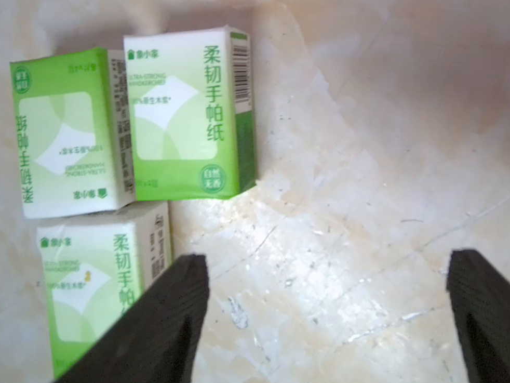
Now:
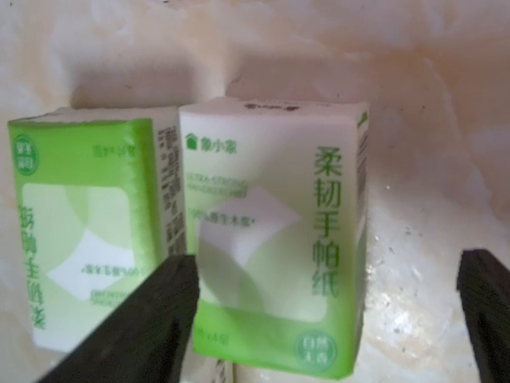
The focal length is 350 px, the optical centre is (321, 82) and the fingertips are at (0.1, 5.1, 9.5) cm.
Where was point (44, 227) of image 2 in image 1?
[34, 127]
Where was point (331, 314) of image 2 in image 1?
[220, 152]
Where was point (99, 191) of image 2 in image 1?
[72, 95]
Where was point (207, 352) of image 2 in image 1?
[145, 196]
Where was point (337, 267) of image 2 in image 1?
[222, 120]
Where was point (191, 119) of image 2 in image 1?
[130, 41]
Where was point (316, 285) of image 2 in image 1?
[209, 134]
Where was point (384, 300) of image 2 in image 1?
[270, 169]
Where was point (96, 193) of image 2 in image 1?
[70, 97]
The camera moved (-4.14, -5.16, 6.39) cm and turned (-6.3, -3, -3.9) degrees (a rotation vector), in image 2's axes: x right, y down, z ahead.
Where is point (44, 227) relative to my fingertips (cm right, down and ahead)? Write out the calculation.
In image 1: (34, 127)
Lens distortion: small
Corrected for the turn = (34, 127) rotated by (6.3, 3, 3.9) degrees = (64, 69)
Parallax in y = 69 - 227 = -158 px
Pixels from centre = 69 - 82 = -13 px
Depth = (focal length · move down - pixels from centre · move ahead) / parallax = (350 · (-5.16) - (-13) · 6.39) / (-158) = (-1806 - (-83.07)) / (-158) = -1722.93 / (-158) = 10.9 cm
Right of the camera ≈ -8.7 cm
Down from the camera ≈ 4.2 cm
Offset = (right, down, depth) - fingertips = (-8.7, 4.2, 10.9) - (0.1, 5.1, 9.5) = (-8.8, -0.9, 1.4) cm
Is that point where the fingertips would close? no
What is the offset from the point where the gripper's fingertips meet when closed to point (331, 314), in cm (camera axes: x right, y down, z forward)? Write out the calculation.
In image 1: (220, 152)
Lens distortion: small
Corrected for the turn = (220, 152) rotated by (6.3, 3, 3.9) degrees = (238, 106)
Parallax in y = 106 - 314 = -208 px
Pixels from centre = 106 - 82 = 24 px
Depth = (focal length · move down - pixels from centre · move ahead) / parallax = (350 · (-5.16) - 24 · 6.39) / (-208) = (-1806 - 153.36) / (-208) = -1959.36 / (-208) = 9.4 cm
Right of the camera ≈ 0.2 cm
Down from the camera ≈ 5.8 cm
Offset = (right, down, depth) - fingertips = (0.2, 5.8, 9.4) - (0.1, 5.1, 9.5) = (0.1, 0.7, -0.1) cm
Is that point where the fingertips would close? yes
